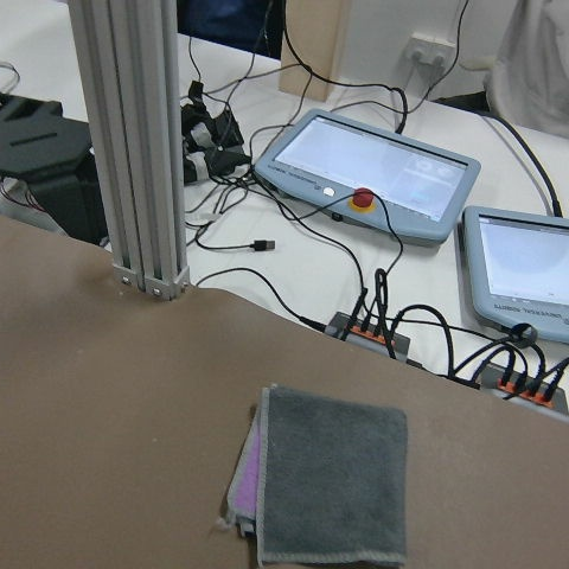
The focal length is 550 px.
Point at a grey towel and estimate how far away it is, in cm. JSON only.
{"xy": [330, 506], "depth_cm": 39.8}
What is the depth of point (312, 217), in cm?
77.8
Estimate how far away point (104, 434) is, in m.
0.43
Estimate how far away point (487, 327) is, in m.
0.67
